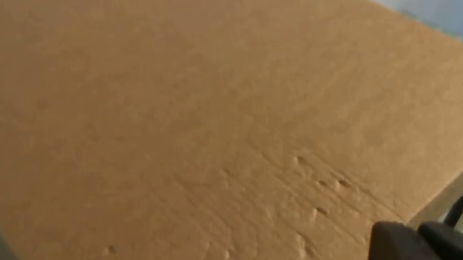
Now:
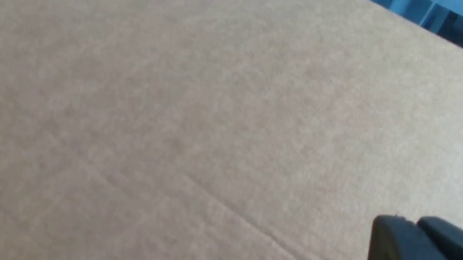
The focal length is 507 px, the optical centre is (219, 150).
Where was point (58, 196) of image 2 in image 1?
[192, 130]
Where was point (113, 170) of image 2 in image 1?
[220, 120]
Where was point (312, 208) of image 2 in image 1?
[329, 141]
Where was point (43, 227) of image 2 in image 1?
[185, 143]
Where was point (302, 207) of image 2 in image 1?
[322, 140]
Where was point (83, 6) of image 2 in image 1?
[213, 32]
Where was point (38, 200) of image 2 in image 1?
[183, 132]
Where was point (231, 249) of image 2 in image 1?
[276, 157]
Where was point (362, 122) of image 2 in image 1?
[380, 94]
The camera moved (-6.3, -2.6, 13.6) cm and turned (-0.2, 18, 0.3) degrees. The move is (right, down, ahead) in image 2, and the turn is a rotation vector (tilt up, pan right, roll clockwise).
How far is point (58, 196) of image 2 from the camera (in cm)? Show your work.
Same point in image 1: (192, 130)
Lens distortion: small
Without the rotation = (192, 130) rotated by (0.2, -18, -0.3) degrees = (24, 127)
Disparity in y = 127 − 196 = -69 px
Pixels from centre = 127 − 150 = -23 px
Depth = (focal length × move down − pixels from centre × move ahead) / disparity = (507 × (-2.6) − (-23) × 13.6) / (-69) = (-1318.2 − (-312.8)) / (-69) = -1005.4 / (-69) = 14.6 cm
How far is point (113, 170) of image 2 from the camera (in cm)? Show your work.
Same point in image 1: (220, 120)
Lens distortion: small
Without the rotation = (220, 120) rotated by (0.2, -18, -0.3) degrees = (55, 117)
Disparity in x = 55 − 113 = -58 px
Pixels from centre = 55 − 219 = -164 px
Depth = (focal length × move right − pixels from centre × move ahead) / disparity = (507 × (-6.3) − (-164) × 13.6) / (-58) = (-3194.1 − (-2230.4)) / (-58) = -963.7 / (-58) = 16.6 cm
